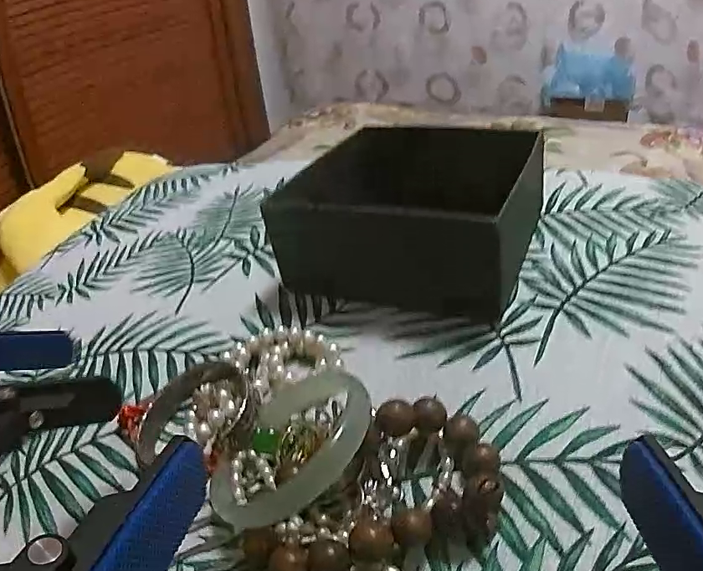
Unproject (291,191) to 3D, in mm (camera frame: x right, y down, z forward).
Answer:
(-34, -53, 288)

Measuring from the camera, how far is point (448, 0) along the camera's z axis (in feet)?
6.208

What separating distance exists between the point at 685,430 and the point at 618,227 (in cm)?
16.6

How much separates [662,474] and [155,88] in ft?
4.283

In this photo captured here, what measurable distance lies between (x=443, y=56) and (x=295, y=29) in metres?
0.713

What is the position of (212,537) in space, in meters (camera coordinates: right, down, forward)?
(-0.054, 0.092, 0.171)

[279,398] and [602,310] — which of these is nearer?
[279,398]

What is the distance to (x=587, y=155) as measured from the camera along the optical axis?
3.680 feet

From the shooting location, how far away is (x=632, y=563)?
130 mm

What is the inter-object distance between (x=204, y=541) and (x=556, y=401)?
0.489ft

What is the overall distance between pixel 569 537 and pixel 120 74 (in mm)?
1216

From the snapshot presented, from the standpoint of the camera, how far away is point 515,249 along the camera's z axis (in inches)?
9.89

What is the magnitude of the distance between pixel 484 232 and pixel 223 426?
13.6 cm

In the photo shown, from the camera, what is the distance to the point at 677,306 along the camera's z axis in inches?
8.81

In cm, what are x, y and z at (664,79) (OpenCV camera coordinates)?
(123.4, -85.2, 167.8)

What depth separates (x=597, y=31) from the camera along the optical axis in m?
1.727

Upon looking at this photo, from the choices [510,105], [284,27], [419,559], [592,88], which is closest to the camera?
[419,559]

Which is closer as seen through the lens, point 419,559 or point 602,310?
point 419,559

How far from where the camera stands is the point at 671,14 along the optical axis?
1.536 m

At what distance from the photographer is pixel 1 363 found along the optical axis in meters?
0.206

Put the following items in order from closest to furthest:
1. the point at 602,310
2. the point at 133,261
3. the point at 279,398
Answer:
the point at 279,398 < the point at 602,310 < the point at 133,261

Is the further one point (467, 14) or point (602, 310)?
point (467, 14)

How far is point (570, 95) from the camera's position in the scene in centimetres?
176.4
